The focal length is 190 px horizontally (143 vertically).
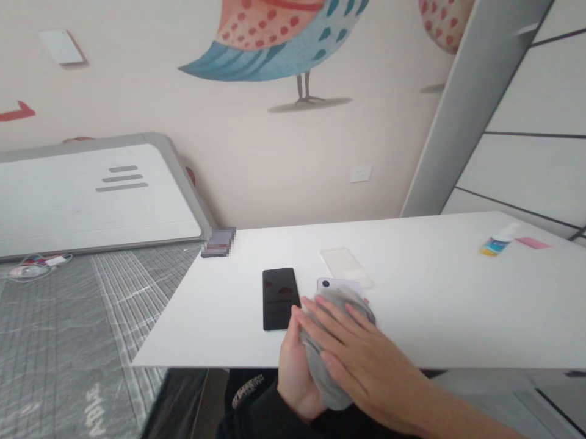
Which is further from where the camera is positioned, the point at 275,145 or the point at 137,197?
the point at 275,145

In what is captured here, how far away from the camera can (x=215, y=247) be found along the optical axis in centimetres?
54.6

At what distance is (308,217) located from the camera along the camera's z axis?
1.042m

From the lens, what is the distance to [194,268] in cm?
47.7

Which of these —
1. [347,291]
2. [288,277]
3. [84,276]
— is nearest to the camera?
[347,291]

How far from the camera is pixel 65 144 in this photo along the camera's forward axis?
26.19 inches

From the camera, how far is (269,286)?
1.339 ft

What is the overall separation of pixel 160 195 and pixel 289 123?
2.223 feet

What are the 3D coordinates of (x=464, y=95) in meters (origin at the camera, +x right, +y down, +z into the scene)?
(0.541, -0.523, 0.684)

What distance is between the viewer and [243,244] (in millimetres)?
558

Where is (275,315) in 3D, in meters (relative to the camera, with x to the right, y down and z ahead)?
(-0.032, 0.235, 0.349)

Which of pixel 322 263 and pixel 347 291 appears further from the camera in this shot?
pixel 322 263

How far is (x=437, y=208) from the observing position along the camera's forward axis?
0.929 metres

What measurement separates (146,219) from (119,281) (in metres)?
0.339

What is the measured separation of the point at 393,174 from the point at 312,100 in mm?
547

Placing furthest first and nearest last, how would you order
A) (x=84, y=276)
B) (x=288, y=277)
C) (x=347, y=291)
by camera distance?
(x=84, y=276)
(x=288, y=277)
(x=347, y=291)

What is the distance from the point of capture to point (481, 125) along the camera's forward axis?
2.221 feet

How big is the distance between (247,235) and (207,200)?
46.6 cm

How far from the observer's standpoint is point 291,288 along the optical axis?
1.326 feet

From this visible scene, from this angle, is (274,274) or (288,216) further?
(288,216)

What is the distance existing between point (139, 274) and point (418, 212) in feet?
4.277

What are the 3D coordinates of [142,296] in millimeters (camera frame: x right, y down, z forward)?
(-513, 349, 605)

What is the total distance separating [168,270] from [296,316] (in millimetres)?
686
